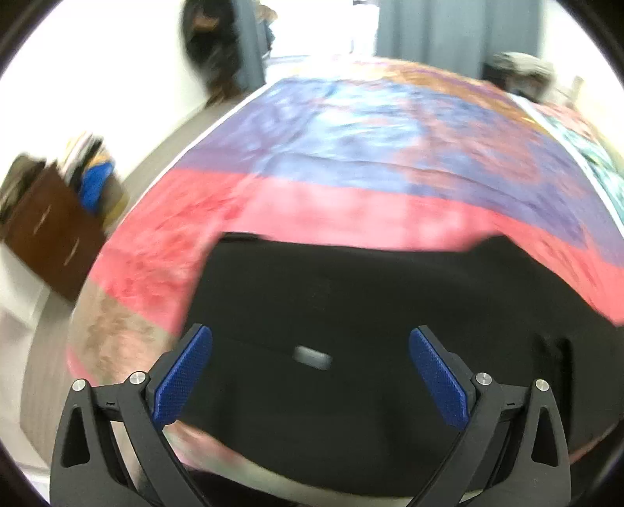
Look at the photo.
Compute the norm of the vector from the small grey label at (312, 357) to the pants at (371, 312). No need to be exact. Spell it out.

Six centimetres.

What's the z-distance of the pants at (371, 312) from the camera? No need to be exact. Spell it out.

Nineteen centimetres.

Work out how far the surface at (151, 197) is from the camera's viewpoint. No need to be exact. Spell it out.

Thirty-three centimetres.

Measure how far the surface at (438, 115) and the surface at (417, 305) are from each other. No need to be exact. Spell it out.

Fifty-six centimetres.

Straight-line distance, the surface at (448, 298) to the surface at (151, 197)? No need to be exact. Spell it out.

Forty-three centimetres.

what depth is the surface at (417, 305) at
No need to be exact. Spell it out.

Nineteen centimetres.

